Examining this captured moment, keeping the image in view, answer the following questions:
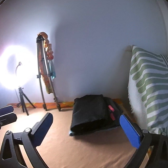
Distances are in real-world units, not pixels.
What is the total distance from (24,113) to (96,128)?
0.524 m

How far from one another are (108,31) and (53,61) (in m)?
0.388

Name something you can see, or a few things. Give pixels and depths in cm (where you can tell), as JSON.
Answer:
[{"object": "bright ring light", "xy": [15, 67]}, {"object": "red tag", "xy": [113, 117], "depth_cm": 30.4}, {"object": "green-and-white striped pillow", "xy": [154, 84], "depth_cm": 29.2}]

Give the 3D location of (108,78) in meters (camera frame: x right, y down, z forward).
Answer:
(0.169, -0.040, 0.528)

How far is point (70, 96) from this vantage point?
571 millimetres

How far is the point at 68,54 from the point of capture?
18.10 inches

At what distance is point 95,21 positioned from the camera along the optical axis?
383mm

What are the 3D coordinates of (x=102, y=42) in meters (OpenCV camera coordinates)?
(0.110, -0.255, 0.439)

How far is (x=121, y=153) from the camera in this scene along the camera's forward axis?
20.4 centimetres

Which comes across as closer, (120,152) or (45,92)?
(120,152)

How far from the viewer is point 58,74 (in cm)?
50.6

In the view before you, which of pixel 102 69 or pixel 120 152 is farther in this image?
pixel 102 69

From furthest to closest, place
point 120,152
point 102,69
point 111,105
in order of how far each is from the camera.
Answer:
1. point 102,69
2. point 111,105
3. point 120,152

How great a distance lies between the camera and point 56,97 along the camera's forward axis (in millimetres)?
456

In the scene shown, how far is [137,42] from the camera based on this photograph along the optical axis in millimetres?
427

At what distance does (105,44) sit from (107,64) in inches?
5.01

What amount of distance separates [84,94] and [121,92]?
0.927 feet

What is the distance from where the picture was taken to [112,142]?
264 millimetres
